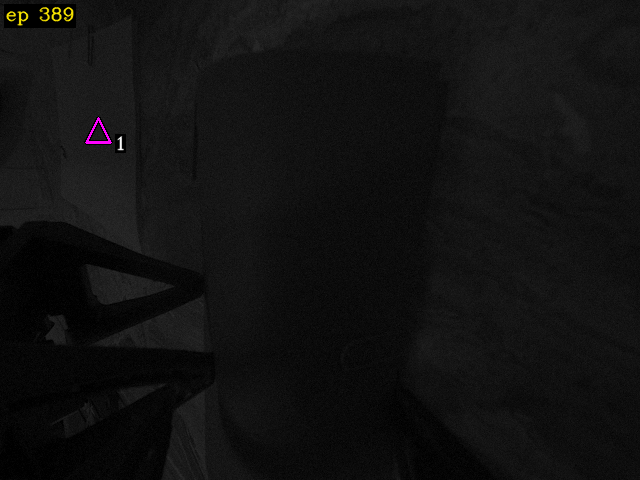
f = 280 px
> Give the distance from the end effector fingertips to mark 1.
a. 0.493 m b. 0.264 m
b
